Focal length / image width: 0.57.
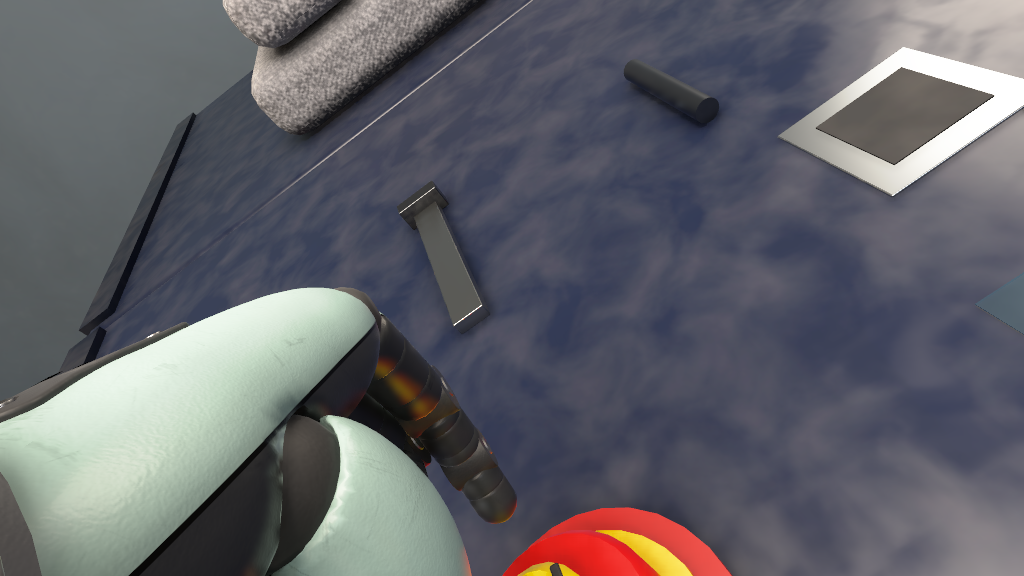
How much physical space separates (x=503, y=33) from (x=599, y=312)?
1.520ft

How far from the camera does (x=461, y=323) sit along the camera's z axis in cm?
36.0

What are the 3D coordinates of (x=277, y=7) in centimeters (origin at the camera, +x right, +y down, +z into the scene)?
(-27.1, -32.4, 69.2)

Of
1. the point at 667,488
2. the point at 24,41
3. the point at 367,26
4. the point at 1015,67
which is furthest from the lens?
the point at 24,41

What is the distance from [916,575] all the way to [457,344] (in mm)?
245

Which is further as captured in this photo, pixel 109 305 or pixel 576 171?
pixel 109 305

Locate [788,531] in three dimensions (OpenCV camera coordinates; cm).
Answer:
(9.4, 8.3, 20.4)

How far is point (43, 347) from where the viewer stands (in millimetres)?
1852

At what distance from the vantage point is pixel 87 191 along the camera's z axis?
65.00 inches

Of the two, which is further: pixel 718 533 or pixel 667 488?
pixel 667 488

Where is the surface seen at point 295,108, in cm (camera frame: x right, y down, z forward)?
(-27.8, -23.0, 76.8)

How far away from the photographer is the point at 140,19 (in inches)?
58.15

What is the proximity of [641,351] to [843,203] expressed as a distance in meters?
0.12

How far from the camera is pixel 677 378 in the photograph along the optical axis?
10.47 inches

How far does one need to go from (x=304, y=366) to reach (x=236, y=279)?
1.916 ft

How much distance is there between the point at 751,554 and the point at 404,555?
16.3cm

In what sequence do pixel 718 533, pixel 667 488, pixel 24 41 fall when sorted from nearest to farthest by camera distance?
pixel 718 533, pixel 667 488, pixel 24 41

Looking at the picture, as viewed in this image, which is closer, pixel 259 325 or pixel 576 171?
pixel 259 325

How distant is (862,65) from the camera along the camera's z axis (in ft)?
1.08

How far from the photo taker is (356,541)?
82 mm

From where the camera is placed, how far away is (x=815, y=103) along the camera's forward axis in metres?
0.33

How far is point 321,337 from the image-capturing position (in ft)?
0.34

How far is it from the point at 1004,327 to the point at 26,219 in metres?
2.09
